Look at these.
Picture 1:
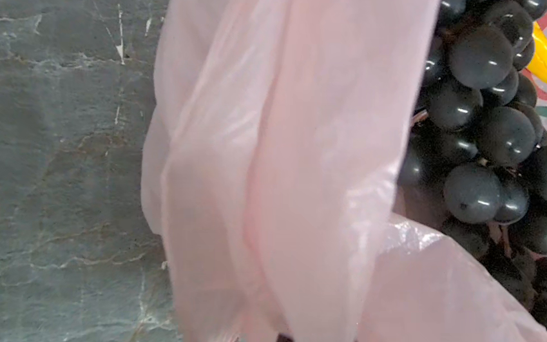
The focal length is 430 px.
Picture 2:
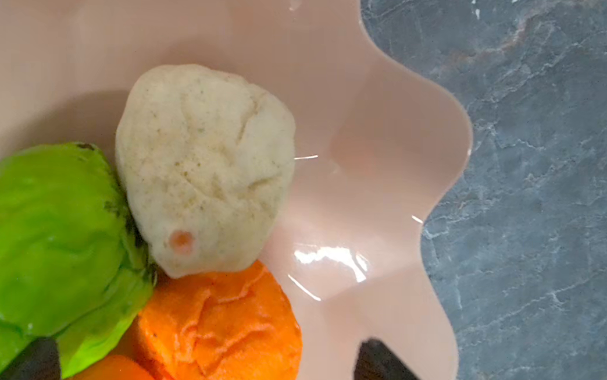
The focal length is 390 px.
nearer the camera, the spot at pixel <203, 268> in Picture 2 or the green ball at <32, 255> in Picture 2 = The green ball at <32, 255> in Picture 2.
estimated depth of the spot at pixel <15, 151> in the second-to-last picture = 145mm.
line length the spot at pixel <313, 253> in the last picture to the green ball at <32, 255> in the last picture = 143mm.
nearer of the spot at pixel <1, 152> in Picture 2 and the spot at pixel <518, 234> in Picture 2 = The spot at pixel <1, 152> in Picture 2.
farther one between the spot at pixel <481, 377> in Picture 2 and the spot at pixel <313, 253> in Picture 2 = The spot at pixel <481, 377> in Picture 2.
